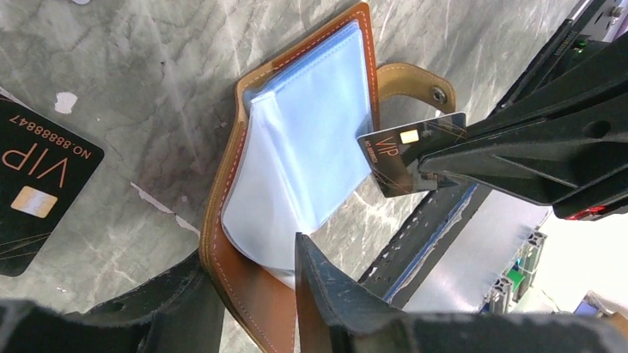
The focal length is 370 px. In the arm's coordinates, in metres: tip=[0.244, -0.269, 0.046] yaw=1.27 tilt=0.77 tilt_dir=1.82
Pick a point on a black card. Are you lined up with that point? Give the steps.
Black card: at (3, 167)
Where the gripper would land if lowered vertically: (247, 229)
Error right in the image ≈ -0.073 m
Error up in the image ≈ 0.041 m
Image right, in the arm's axes = (cos(yaw), sin(yaw)) = (cos(1.27), sin(1.27)) = (0.296, 0.955)
Image up, in the arm's axes = (-sin(yaw), cos(yaw)) = (-0.955, 0.296)
Move = error right · image right + error up · image up = -0.073 · (0.296, 0.955) + 0.041 · (-0.955, 0.296) = (-0.061, -0.058) m
New position = tip + move = (0.244, -0.269) + (-0.061, -0.058) = (0.183, -0.327) m
Distance to move = √((-0.061)² + (-0.058)²) = 0.084 m
Lined up (within 0.02 m)? 0.084 ≥ 0.02, so no
